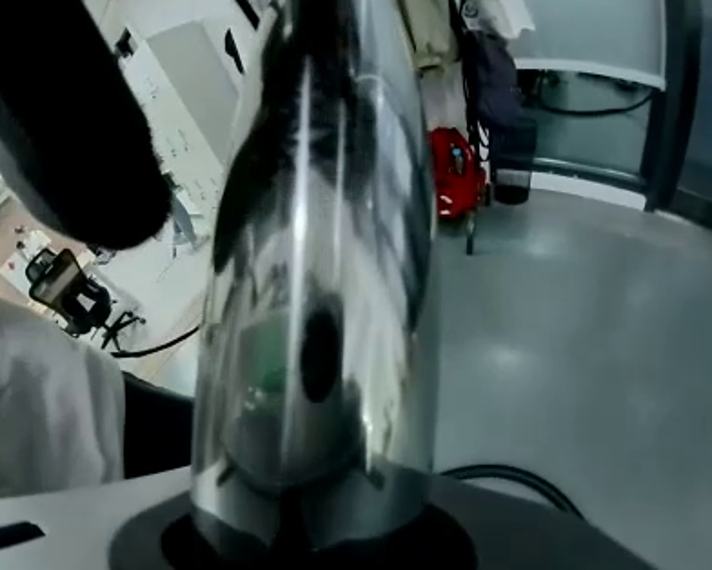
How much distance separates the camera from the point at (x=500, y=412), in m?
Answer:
0.784 m
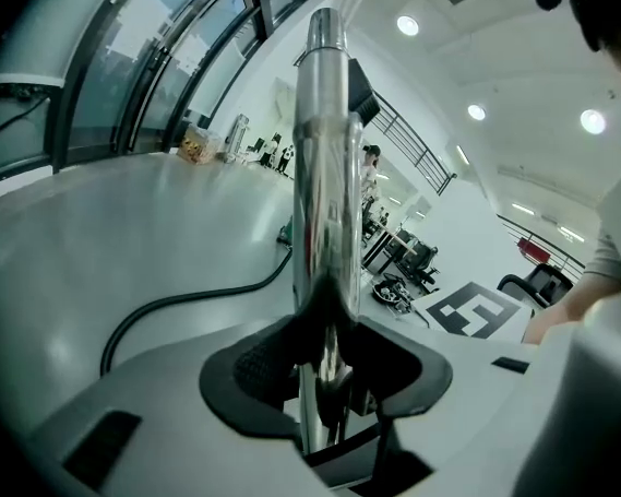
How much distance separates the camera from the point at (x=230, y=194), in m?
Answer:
2.104 m
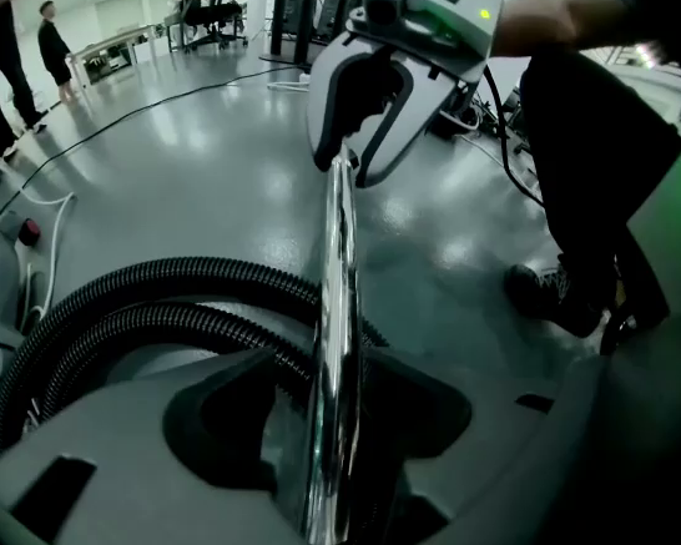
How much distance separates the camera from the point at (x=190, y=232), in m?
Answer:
0.204 m
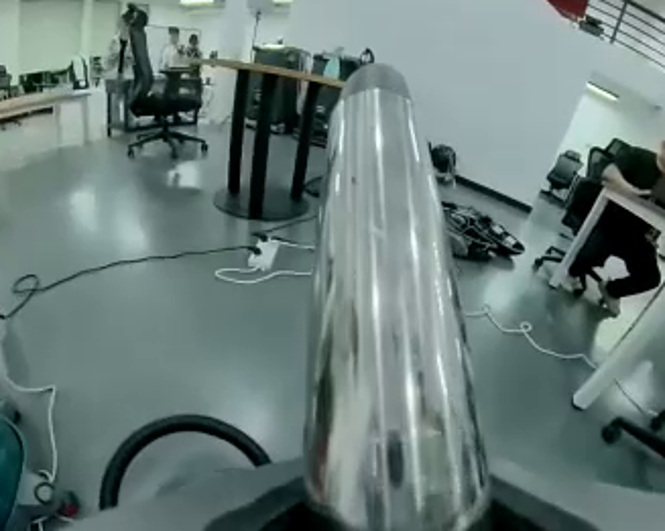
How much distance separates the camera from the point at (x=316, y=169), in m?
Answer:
2.771 m
